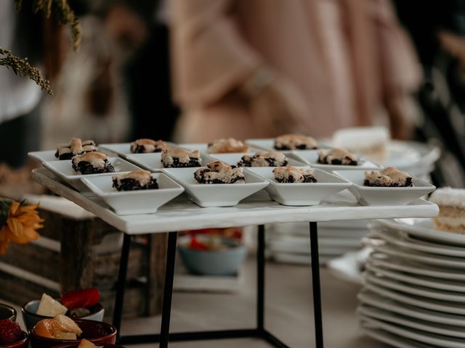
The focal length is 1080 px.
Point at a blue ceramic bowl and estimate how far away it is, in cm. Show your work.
Location: (36, 317)
Endpoints: (22, 314), (104, 314)
Apparent span = 104 - 22 = 82 px
Actual span: about 8.9 cm
Distance = focal length * actual span / apparent span = 1080 * 8.9 / 82 = 117.2 cm
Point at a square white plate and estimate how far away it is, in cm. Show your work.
Location: (216, 188)
Endpoints: (163, 172), (264, 187)
Apparent span = sqrt((264 - 163)^2 + (187 - 172)^2) = 102 px
Actual span: about 10.6 cm
Distance = focal length * actual span / apparent span = 1080 * 10.6 / 102 = 112.2 cm
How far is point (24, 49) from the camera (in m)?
1.65
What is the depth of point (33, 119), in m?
1.71
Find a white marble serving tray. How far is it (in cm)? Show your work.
Location: (232, 214)
Endpoints: (32, 174), (436, 214)
Apparent span = sqrt((436 - 32)^2 + (214 - 174)^2) = 406 px
Actual span: about 41.3 cm
Distance = focal length * actual span / apparent span = 1080 * 41.3 / 406 = 109.9 cm
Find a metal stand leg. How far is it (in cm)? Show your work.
Location: (121, 283)
Endpoints: (118, 339), (127, 234)
Apparent span = sqrt((127 - 118)^2 + (339 - 234)^2) = 105 px
Actual span: about 12.6 cm
Distance = focal length * actual span / apparent span = 1080 * 12.6 / 105 = 129.6 cm
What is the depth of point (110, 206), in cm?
108.1
